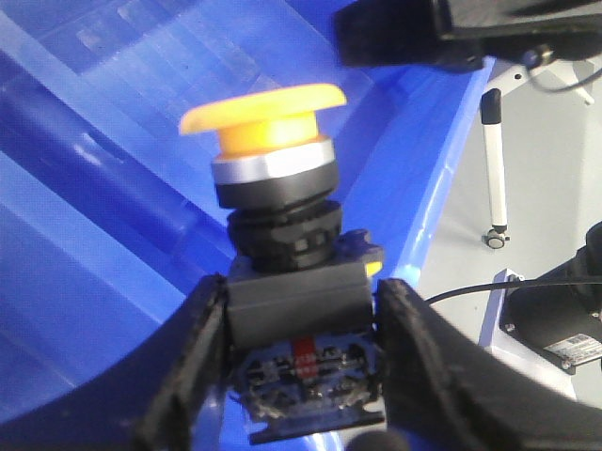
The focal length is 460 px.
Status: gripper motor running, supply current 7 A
depth from camera for the spot at x=264, y=107
(in centimeters) Just the number.

9

What's the camera's distance to point x=24, y=202, in centimeters? Just the number.

18

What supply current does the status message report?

The status message reports a supply current of 7 A.

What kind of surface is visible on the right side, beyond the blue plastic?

A plain light grey surface

From where the camera stands, is point x=342, y=173 or the spot at x=114, y=216 closer?

spot at x=114, y=216

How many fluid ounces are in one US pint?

16 fluid ounces

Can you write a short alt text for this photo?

A close-up of a black gripper with a yellow-topped part in front of a bright blue plastic container.

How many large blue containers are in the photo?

There is one large blue container.

